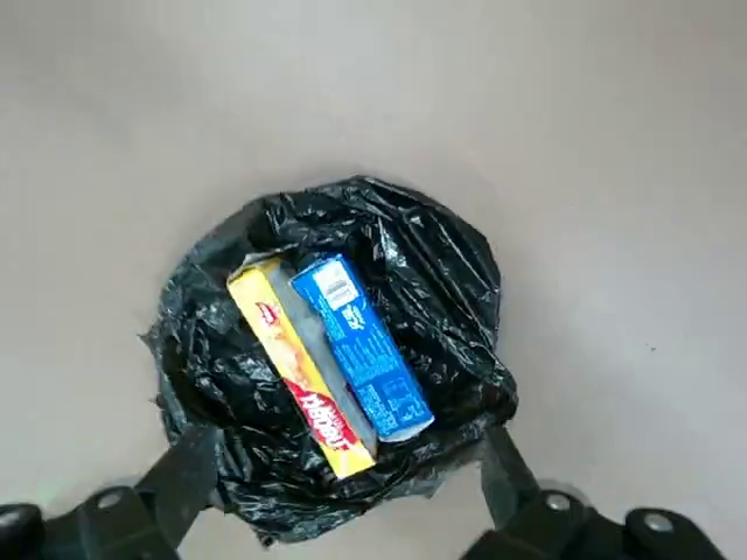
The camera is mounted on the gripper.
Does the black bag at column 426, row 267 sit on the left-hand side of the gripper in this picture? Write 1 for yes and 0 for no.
0
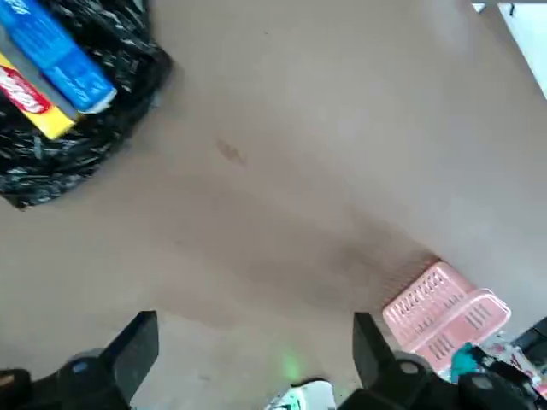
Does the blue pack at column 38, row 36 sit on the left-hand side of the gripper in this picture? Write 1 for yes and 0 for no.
1
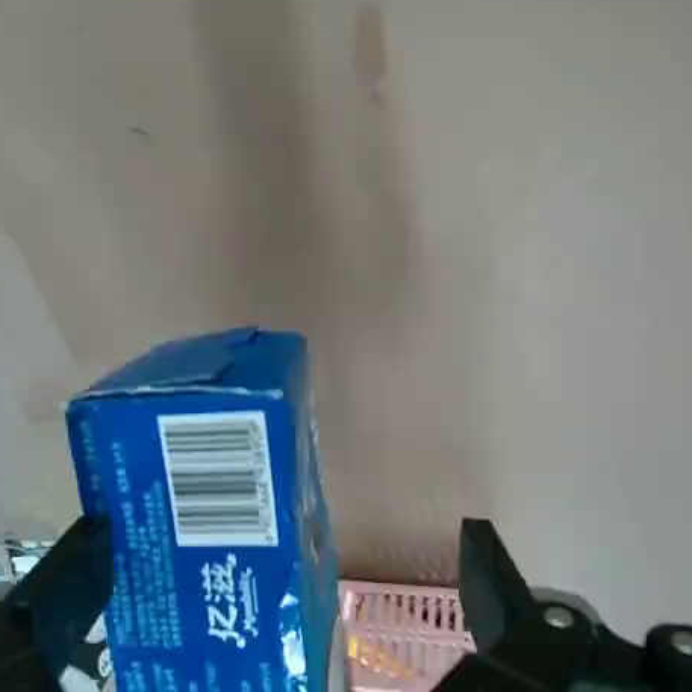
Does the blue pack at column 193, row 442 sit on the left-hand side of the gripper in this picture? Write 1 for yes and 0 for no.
1
